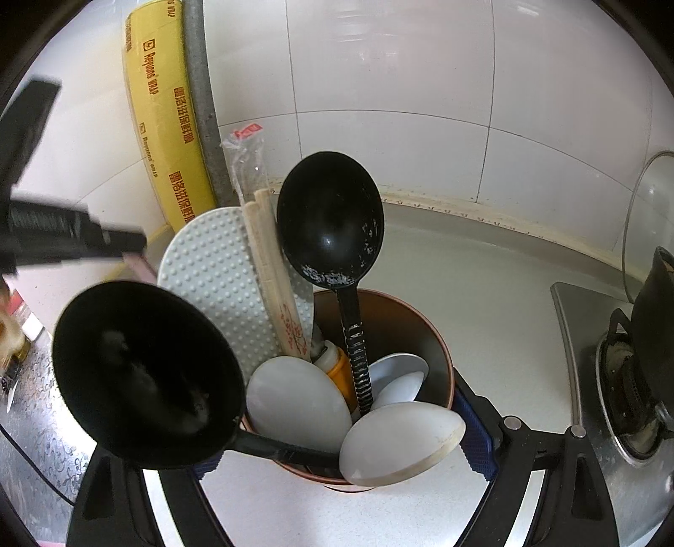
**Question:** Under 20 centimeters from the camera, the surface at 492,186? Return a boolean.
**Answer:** False

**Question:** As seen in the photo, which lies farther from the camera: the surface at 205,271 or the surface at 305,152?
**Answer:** The surface at 305,152.

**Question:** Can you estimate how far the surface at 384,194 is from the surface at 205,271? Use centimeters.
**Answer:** 47.6 centimeters.

